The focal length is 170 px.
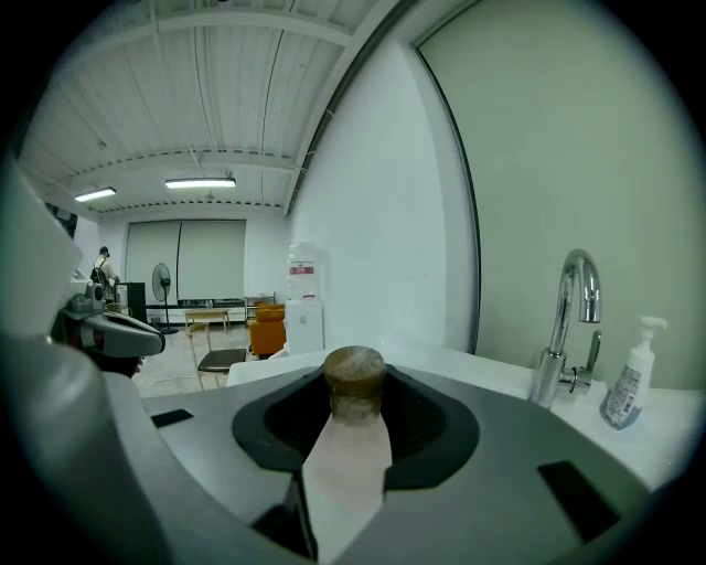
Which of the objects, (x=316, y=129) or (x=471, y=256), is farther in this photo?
(x=316, y=129)

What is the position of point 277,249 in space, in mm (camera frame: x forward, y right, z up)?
(3858, -1918, 806)

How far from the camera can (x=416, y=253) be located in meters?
0.500

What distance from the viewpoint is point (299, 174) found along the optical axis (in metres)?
2.441

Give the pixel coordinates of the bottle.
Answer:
[630,383]

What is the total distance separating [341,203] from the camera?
1048 mm

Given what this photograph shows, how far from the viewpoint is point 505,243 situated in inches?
15.01

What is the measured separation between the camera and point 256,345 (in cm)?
170.4

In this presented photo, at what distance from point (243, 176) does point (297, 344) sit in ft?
10.388

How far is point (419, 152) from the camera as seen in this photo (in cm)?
46.1

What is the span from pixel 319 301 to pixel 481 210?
121.8 centimetres

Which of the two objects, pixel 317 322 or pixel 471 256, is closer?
pixel 471 256

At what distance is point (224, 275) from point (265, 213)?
1820 millimetres

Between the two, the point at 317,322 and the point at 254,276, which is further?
the point at 254,276

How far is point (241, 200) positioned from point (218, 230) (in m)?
0.909

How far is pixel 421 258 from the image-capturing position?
482mm

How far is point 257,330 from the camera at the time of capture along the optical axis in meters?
1.710

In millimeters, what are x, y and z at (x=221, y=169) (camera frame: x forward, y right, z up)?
(2075, -2308, 1953)
